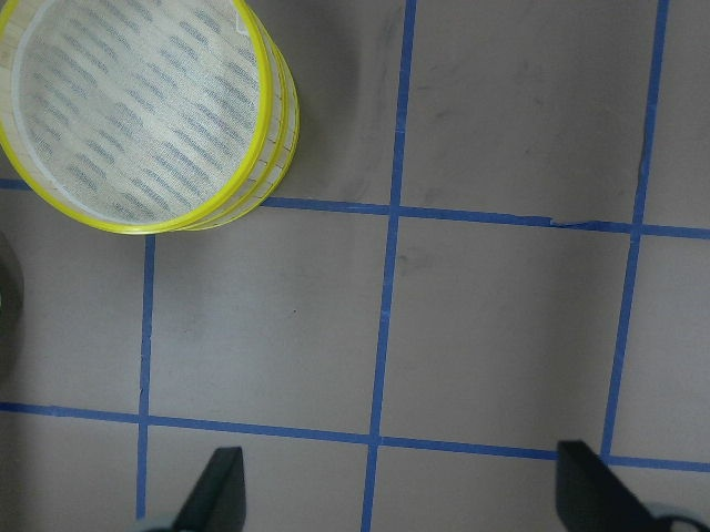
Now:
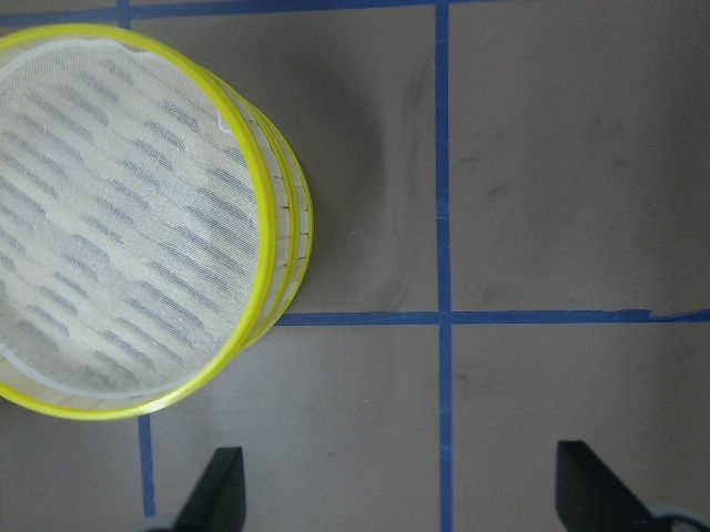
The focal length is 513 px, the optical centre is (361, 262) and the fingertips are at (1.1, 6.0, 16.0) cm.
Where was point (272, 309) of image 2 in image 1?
[260, 178]
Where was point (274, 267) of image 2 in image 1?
[266, 137]
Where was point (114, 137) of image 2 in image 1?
[156, 31]
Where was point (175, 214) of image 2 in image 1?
[196, 93]
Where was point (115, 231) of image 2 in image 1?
[150, 102]
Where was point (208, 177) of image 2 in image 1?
[223, 68]
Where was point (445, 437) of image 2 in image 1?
[385, 304]
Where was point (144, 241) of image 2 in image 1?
[171, 111]
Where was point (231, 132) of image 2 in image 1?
[246, 32]
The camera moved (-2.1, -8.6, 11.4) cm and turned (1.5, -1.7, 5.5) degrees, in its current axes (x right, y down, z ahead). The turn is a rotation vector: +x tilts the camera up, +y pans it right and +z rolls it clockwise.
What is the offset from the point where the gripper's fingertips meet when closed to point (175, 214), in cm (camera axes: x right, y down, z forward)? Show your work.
In image 1: (196, 93)
Lens distortion: small
Corrected for the turn = (196, 93) rotated by (-1.5, 1.7, -5.5) degrees = (199, 125)
Parallax in y = 125 - 214 = -89 px
Pixels from centre = 125 - 262 = -137 px
Depth = (focal length * move down - pixels from centre * move ahead) / parallax = (513 * (-8.6) - (-137) * 11.4) / (-89) = (-4411.8 - (-1561.8)) / (-89) = -2850 / (-89) = 32.0 cm
Right of the camera = (x - centre x) * depth / focal length = (175 - 361) * 32.0 / 513 = -11.6 cm
Down from the camera = (y - centre y) * depth / focal length = (214 - 262) * 32.0 / 513 = -3.0 cm
From the fingertips = (right, down, depth) - fingertips = (-11.6, -3.0, 32.0) - (1.1, 6.0, 16.0) = (-12.7, -9.0, 16.0) cm
Between the fingers? no
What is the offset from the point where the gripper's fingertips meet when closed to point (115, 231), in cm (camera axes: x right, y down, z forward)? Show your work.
In image 1: (150, 102)
Lens distortion: small
Corrected for the turn = (150, 102) rotated by (-1.5, 1.7, -5.5) degrees = (156, 138)
Parallax in y = 138 - 231 = -93 px
Pixels from centre = 138 - 262 = -124 px
Depth = (focal length * move down - pixels from centre * move ahead) / parallax = (513 * (-8.6) - (-124) * 11.4) / (-93) = (-4411.8 - (-1413.6)) / (-93) = -2998.2 / (-93) = 32.2 cm
Right of the camera = (x - centre x) * depth / focal length = (115 - 361) * 32.2 / 513 = -15.4 cm
Down from the camera = (y - centre y) * depth / focal length = (231 - 262) * 32.2 / 513 = -1.9 cm
From the fingertips = (right, down, depth) - fingertips = (-15.4, -1.9, 32.2) - (1.1, 6.0, 16.0) = (-16.5, -7.9, 16.2) cm
Between the fingers? no
